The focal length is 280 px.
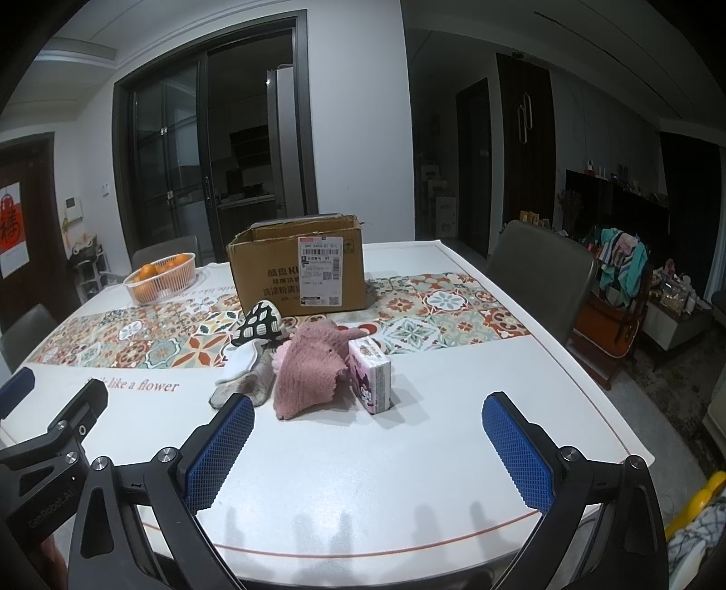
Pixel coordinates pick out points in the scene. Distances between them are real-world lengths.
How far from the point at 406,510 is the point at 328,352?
182 mm

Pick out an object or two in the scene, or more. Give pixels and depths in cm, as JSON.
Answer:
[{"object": "pink knitted cloth", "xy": [313, 366], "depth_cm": 28.5}, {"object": "pink tissue pack", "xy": [371, 376], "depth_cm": 26.6}, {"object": "black-and-white patterned pouch", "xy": [260, 326], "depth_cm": 39.7}, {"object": "open cardboard box", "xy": [297, 271], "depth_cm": 45.6}]

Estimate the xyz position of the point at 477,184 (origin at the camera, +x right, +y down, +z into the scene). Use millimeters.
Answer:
(1317, -1528, 2902)

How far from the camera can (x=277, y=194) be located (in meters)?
1.726

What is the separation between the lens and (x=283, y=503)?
201 millimetres

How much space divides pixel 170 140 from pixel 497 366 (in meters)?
2.222

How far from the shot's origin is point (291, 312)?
495 millimetres

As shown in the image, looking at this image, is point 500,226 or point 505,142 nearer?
point 505,142

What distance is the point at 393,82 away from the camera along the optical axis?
1.226 m

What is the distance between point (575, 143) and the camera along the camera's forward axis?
77.46 inches

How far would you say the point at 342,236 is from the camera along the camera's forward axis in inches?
17.14

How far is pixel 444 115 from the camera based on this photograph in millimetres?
2993

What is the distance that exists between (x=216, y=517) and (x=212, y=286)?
0.633 m

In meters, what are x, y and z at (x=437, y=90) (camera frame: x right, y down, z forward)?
(0.951, -3.004, 2.823)

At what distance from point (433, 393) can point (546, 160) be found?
2968 millimetres

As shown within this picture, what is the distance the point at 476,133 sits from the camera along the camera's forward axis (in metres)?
2.604

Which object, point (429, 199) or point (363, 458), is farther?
point (429, 199)
